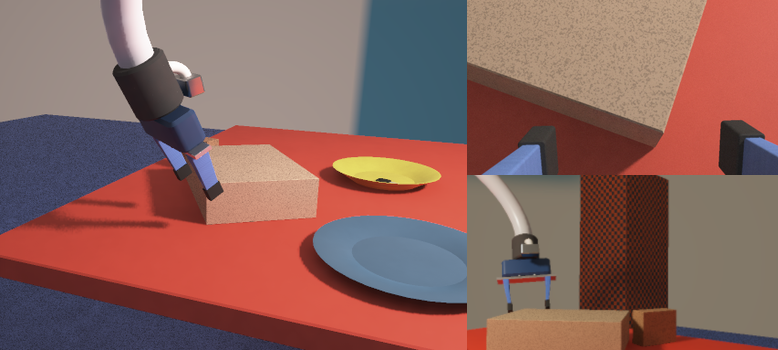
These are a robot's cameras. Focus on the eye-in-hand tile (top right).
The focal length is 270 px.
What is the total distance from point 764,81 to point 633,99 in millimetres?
110

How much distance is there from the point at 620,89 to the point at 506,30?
6.4cm

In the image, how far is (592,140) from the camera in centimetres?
17.8

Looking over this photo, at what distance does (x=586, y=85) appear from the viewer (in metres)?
0.125

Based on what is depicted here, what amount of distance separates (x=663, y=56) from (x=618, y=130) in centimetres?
5.4

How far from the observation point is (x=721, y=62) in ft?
0.623

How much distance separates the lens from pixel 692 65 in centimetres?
19.0

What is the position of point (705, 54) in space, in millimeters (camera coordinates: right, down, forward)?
(58, -23, 192)

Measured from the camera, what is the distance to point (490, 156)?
178 millimetres

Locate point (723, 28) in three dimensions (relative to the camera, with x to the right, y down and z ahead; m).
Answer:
(0.072, -0.042, 0.198)

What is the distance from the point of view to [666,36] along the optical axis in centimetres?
13.0

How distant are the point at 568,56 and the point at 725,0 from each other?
137 millimetres

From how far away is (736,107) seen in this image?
18.0cm

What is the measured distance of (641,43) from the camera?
0.130 meters

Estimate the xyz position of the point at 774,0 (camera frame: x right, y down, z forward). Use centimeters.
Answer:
(11.1, -6.3, 20.3)

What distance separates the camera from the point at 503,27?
136mm

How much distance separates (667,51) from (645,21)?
0.061 feet

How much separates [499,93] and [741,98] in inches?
6.47
